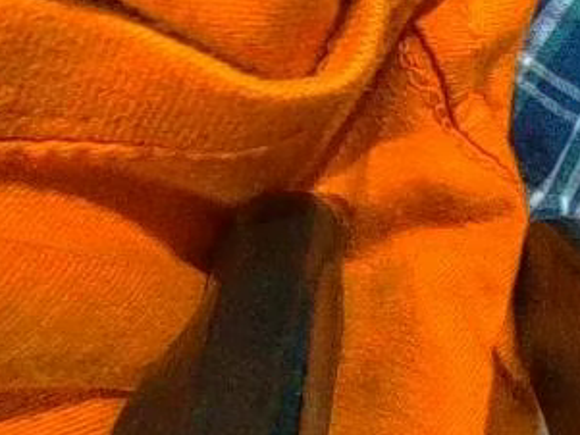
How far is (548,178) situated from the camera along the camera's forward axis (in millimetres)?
110

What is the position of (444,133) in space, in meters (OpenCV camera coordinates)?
(0.020, -0.011, 0.098)

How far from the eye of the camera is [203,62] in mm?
78

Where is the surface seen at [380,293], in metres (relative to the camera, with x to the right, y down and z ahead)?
(0.011, 0.010, 0.098)

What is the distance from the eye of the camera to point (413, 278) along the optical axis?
0.320ft

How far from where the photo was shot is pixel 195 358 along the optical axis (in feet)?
0.221

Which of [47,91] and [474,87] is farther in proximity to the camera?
[474,87]

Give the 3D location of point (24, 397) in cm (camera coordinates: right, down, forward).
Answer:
(-2.7, 1.9, 8.6)

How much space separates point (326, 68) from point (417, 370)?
38mm

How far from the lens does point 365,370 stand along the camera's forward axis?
0.096 meters

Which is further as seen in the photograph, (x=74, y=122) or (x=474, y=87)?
(x=474, y=87)

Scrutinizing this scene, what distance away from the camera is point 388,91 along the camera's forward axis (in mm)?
98

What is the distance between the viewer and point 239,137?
8.4 centimetres

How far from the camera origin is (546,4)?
0.105 metres

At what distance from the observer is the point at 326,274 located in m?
0.083

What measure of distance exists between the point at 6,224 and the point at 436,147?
0.050 m

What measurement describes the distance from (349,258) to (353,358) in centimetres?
1.2

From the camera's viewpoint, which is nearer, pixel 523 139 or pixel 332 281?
pixel 332 281

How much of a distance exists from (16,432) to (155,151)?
32mm

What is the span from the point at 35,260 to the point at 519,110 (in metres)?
0.066
